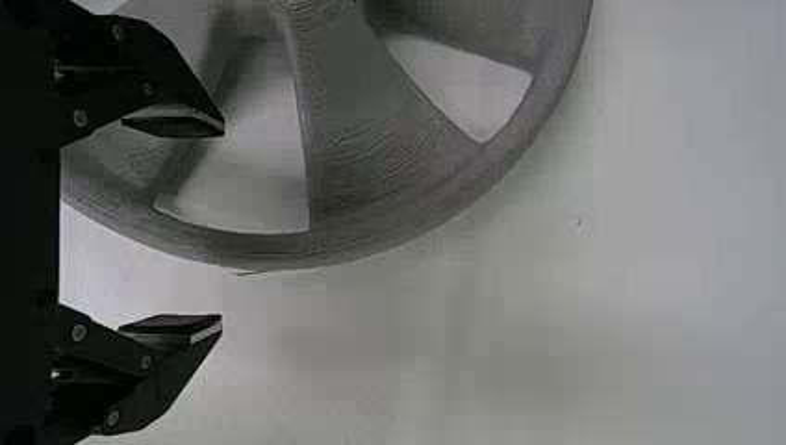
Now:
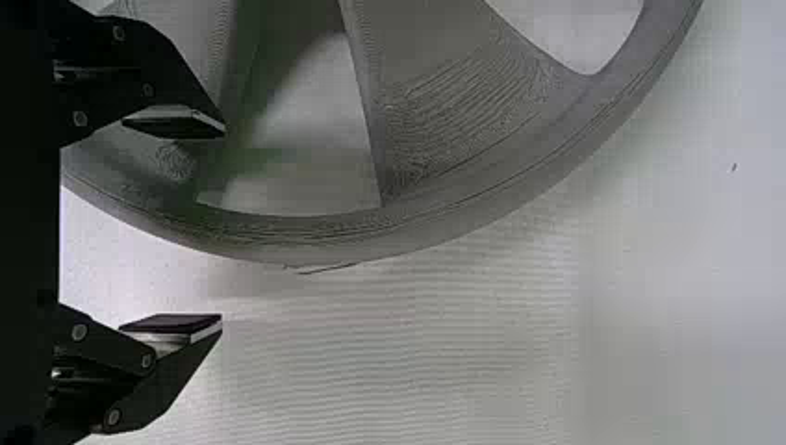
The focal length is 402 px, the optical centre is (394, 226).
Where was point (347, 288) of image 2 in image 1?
[272, 284]
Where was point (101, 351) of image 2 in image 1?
on the gripper
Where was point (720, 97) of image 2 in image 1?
[579, 164]
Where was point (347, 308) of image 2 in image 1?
[271, 301]
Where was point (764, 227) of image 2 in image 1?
[592, 267]
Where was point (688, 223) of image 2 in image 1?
[541, 259]
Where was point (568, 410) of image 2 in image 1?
[433, 391]
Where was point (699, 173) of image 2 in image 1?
[555, 222]
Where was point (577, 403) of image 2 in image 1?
[440, 386]
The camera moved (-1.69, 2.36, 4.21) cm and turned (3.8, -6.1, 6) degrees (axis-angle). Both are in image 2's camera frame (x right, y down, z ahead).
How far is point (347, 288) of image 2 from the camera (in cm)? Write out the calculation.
Same point in image 1: (272, 284)
Lens distortion: small
With the camera's turn undone = (272, 284) rotated by (-3.8, 6.1, -6) degrees = (324, 320)
Parallax in y = 320 - 288 = 32 px
Pixels from centre = 320 - 226 = 94 px
Depth = (focal length × move down - pixels from centre × move ahead) / parallax = (402 × 2.36 - 94 × 4.21) / 32 = (948.72 - 395.74) / 32 = 552.98 / 32 = 17.3 cm
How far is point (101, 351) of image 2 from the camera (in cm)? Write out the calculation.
Same point in image 1: it moves with the camera, so can't triangulate
Depth by eye ≈ 9.2 cm
